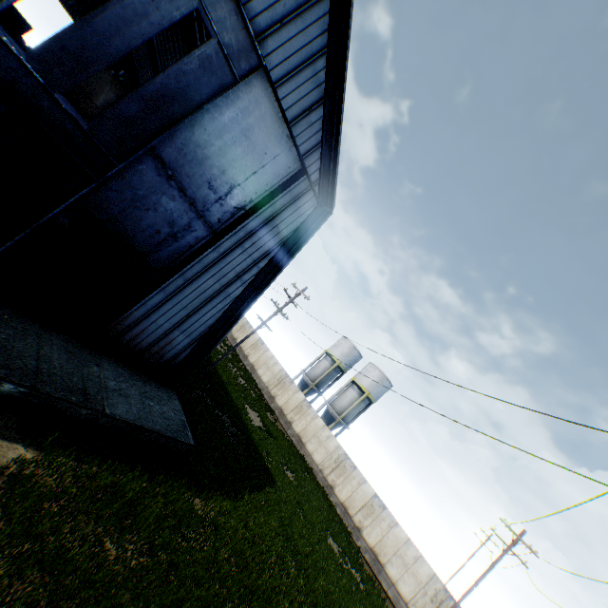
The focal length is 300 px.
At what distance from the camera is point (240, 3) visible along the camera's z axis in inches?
330

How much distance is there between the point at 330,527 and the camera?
21.0 metres

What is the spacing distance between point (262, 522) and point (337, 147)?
53.8 ft

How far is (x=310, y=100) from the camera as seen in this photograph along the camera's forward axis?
11.0 meters

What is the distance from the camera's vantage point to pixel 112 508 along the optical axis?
24.0ft

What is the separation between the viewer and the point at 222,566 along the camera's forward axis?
955 centimetres

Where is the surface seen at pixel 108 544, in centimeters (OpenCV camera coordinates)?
(-460, 567, 716)

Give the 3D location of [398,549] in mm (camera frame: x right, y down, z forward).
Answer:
(7171, 18630, 23062)

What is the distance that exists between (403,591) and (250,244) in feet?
86.4

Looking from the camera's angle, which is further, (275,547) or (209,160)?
(275,547)

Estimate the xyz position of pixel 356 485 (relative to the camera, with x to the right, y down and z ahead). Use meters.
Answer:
(4.59, 15.83, 26.45)

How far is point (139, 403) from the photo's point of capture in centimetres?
1111

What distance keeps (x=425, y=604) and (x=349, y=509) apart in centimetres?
735

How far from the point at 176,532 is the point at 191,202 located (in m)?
10.4

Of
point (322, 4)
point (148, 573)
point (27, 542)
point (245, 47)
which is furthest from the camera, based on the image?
point (322, 4)

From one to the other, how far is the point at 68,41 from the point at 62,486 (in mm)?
10362

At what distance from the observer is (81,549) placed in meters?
6.13

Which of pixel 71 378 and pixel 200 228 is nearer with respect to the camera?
pixel 71 378

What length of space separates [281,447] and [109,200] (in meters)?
22.0

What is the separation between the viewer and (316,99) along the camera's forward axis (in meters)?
11.1

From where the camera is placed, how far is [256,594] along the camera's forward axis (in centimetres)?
1002

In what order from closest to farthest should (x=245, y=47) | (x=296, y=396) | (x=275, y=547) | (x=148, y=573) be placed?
(x=148, y=573) < (x=245, y=47) < (x=275, y=547) < (x=296, y=396)
